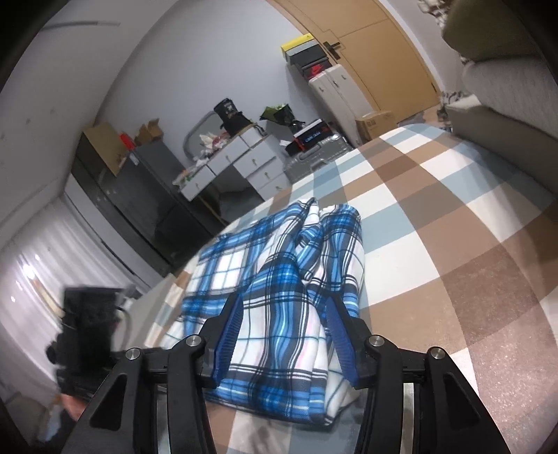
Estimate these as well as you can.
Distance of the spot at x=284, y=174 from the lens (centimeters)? It's about 167.6 cm away.
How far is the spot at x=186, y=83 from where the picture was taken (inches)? Approximately 62.4 in.
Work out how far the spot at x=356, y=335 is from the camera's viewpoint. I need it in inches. 3.1 in.
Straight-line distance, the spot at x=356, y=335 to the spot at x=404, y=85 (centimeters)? approx 229.7 cm
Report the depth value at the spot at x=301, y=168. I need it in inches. Depth: 54.6 in.
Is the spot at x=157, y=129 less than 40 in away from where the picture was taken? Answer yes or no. No.
